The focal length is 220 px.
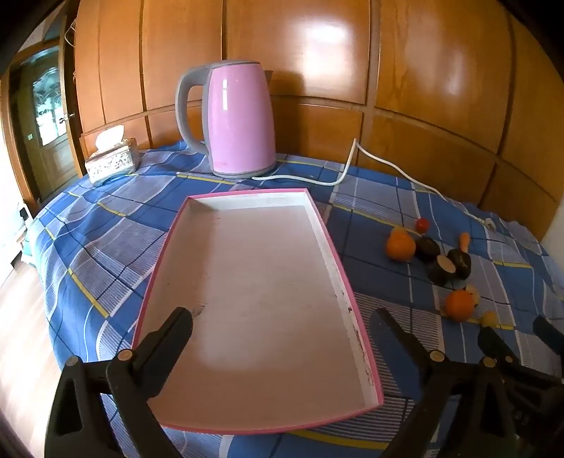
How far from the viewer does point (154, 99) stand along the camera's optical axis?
0.55 m

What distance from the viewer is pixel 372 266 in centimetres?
25.4

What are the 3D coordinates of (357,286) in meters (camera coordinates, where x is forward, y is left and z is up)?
(0.230, -0.087, -0.046)

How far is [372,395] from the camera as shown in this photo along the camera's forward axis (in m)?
0.12

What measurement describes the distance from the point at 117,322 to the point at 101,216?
0.30 meters

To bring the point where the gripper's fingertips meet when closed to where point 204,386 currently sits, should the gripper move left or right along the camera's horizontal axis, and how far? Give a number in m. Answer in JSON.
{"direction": "left", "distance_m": 0.061}

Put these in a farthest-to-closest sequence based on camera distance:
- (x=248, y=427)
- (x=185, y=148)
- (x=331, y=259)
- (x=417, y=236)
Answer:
(x=185, y=148), (x=417, y=236), (x=331, y=259), (x=248, y=427)

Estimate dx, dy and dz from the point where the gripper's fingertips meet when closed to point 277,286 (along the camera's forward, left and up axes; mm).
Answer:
(92, 3, -8)

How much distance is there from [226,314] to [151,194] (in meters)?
0.35

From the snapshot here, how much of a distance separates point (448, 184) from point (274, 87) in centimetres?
51.9

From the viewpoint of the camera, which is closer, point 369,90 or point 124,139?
point 369,90

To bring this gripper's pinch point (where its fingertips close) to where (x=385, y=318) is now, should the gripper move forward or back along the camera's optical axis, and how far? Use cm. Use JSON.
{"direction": "back", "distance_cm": 4.5}

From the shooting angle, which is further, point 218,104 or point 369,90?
point 369,90

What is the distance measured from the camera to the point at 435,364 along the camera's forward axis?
53mm

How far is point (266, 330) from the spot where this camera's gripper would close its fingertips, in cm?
6.9

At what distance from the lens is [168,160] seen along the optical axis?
0.56m

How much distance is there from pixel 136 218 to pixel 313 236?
312 millimetres

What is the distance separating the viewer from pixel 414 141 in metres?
0.41

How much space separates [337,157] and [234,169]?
274 mm

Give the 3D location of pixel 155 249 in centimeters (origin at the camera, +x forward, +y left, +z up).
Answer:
(26.7, 17.4, -0.6)

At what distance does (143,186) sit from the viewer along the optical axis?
1.414 ft

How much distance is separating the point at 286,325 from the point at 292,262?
0.265 ft

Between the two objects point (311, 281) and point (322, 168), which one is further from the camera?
point (322, 168)

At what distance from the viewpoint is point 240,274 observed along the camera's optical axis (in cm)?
23.4

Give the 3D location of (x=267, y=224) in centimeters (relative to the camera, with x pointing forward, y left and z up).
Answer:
(30.1, 1.8, 2.9)

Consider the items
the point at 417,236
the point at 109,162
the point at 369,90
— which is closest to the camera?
the point at 417,236

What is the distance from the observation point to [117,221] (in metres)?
0.33
